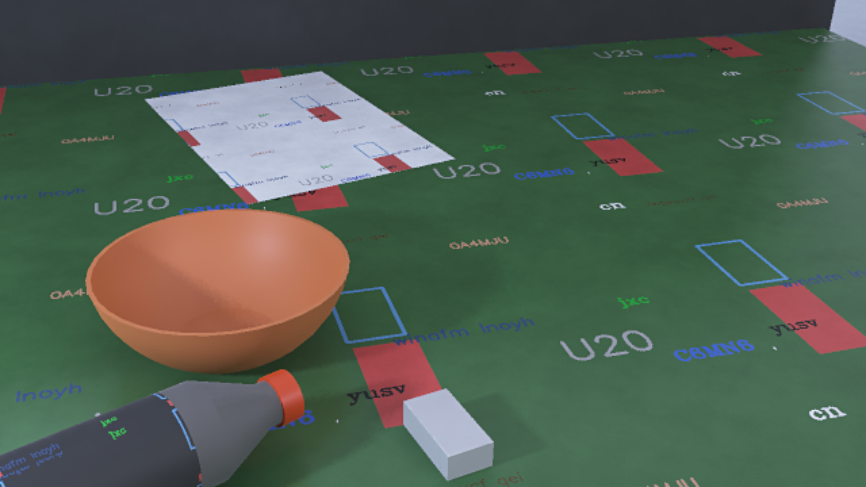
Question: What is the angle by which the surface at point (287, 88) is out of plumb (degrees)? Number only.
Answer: 90

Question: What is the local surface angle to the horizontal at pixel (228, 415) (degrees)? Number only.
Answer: 49

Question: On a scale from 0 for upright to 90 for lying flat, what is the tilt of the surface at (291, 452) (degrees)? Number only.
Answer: 90

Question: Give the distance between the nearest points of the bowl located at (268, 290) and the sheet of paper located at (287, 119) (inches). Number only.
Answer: 5

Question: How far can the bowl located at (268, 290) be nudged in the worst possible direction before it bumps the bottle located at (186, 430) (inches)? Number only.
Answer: 1

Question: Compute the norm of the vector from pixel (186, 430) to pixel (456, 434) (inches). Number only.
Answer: 6

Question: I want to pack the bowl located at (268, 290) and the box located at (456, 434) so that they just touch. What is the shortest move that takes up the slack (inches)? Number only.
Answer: 3

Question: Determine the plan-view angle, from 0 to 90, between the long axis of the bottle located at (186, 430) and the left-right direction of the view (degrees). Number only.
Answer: 40

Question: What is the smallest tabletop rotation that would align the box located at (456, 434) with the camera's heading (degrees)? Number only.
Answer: 28

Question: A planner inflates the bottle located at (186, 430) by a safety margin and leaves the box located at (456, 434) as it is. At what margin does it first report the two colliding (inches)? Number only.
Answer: 2

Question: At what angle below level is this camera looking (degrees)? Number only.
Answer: 28

